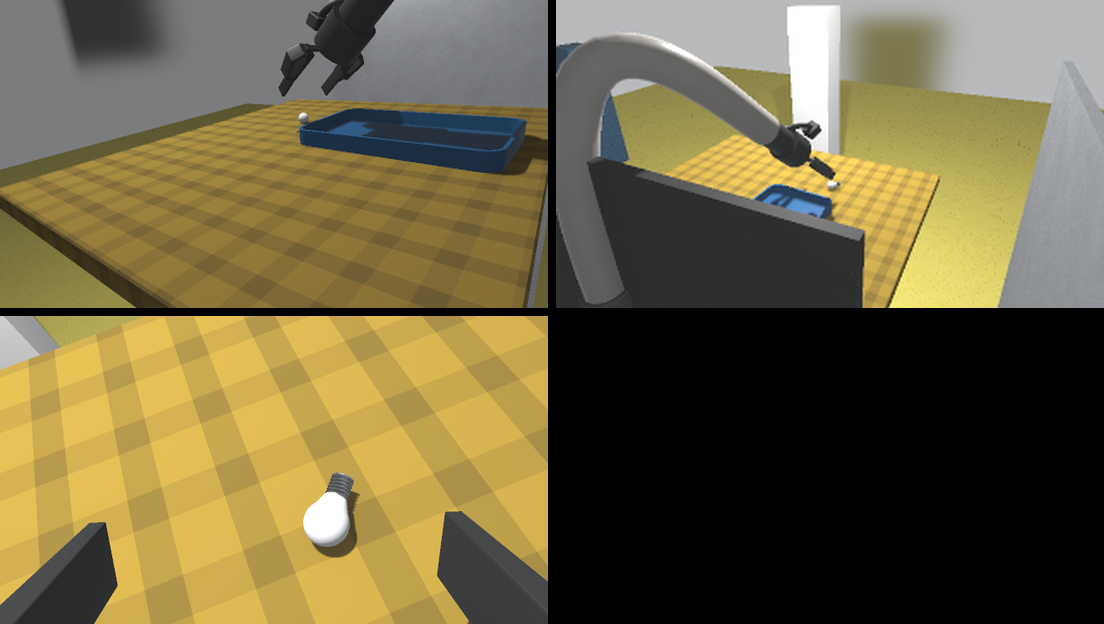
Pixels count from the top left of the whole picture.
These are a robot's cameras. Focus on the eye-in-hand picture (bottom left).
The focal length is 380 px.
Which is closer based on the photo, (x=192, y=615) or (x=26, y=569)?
(x=192, y=615)

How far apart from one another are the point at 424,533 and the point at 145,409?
185mm

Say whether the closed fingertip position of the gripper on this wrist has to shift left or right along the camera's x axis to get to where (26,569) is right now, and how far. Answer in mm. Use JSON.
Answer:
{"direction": "left", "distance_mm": 136}

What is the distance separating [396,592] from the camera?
0.177 metres

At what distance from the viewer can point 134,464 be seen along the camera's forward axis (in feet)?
0.755

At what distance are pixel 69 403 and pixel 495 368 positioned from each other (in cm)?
27.5

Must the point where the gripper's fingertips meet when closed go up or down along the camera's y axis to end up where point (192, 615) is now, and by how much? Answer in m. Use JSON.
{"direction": "down", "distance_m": 0.046}

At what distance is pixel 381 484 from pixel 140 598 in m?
0.137

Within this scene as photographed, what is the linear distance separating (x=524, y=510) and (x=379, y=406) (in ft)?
0.304

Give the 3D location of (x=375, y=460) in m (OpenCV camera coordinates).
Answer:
(0.056, -0.005, 0.209)

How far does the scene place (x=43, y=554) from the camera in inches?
8.30

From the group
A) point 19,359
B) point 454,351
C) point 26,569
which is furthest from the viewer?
point 19,359

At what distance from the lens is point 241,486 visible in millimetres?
213

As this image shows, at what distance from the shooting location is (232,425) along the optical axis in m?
0.233

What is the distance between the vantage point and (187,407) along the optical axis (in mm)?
245

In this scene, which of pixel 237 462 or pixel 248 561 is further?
pixel 237 462

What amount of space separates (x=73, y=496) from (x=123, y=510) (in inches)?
1.38

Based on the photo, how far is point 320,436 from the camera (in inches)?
8.71

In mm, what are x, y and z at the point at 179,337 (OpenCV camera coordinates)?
(-69, -97, 276)

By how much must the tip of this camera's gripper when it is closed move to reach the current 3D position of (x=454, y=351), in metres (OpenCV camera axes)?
(0.111, -0.099, 0.117)

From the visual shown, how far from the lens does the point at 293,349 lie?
10.03 inches

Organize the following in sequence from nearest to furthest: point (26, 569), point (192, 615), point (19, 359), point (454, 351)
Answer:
point (192, 615) → point (26, 569) → point (454, 351) → point (19, 359)

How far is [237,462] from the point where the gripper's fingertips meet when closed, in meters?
0.108

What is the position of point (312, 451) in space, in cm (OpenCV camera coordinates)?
(2.2, -1.1, 21.7)

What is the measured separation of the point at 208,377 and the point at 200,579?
133 millimetres

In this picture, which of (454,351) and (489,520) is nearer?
(489,520)

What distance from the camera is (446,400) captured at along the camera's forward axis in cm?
22.0
